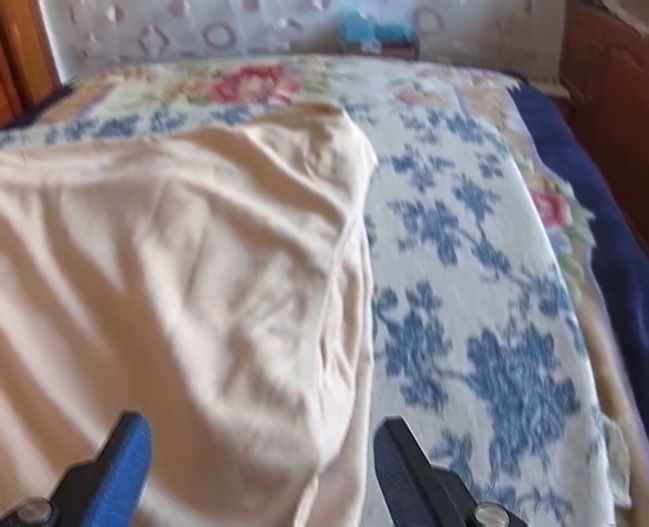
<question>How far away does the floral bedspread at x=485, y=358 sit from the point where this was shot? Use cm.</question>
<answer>18.3</answer>
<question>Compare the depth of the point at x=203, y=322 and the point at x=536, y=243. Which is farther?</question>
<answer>point at x=536, y=243</answer>
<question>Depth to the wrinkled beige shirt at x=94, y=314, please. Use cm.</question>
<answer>18.8</answer>
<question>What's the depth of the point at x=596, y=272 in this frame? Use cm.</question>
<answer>60.9</answer>
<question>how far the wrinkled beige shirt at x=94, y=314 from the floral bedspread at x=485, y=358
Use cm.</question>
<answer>17.0</answer>
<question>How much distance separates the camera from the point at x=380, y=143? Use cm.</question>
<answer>32.6</answer>
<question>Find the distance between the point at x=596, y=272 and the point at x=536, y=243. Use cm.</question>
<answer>47.2</answer>
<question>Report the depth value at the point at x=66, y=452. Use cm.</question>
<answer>13.3</answer>
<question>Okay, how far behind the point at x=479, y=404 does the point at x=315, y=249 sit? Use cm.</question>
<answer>3.7</answer>
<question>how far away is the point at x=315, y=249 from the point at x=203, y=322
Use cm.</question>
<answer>5.9</answer>
